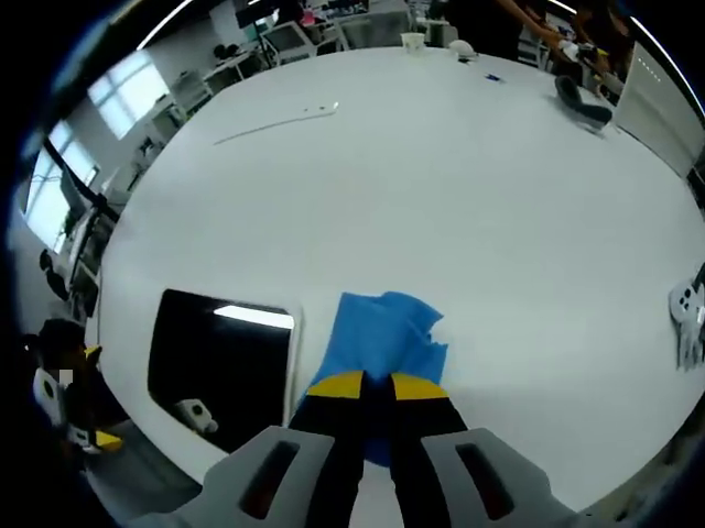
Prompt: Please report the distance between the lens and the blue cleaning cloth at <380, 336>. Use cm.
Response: about 11.1 cm

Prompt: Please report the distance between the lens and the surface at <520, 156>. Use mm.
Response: about 245 mm

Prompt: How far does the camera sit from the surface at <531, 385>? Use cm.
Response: about 14.1 cm

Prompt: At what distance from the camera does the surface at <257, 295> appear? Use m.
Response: about 0.211 m

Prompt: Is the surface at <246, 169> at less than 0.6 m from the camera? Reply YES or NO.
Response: YES

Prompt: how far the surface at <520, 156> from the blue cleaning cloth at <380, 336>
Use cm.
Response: about 31.3 cm

